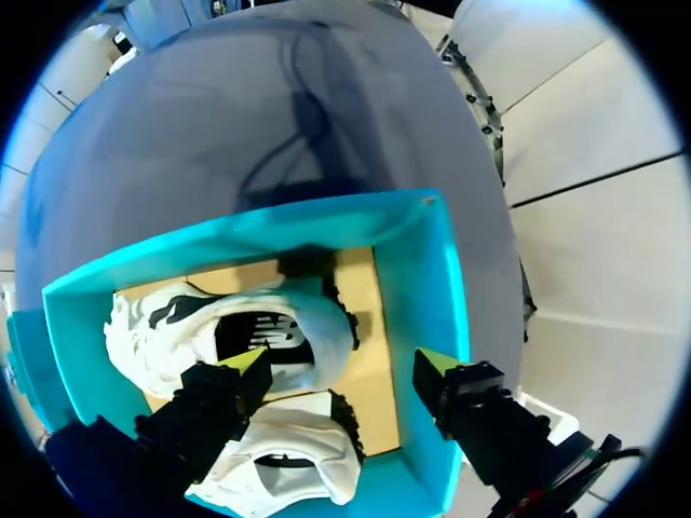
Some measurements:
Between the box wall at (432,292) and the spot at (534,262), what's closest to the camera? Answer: The box wall at (432,292).
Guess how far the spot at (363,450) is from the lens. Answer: 0.23 metres.
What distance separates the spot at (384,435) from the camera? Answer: 0.23 metres.
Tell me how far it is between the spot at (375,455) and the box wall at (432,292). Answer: 0.26 metres.
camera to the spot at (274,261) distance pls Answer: 0.23 metres.
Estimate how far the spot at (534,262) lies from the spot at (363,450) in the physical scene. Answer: 1.26 metres.
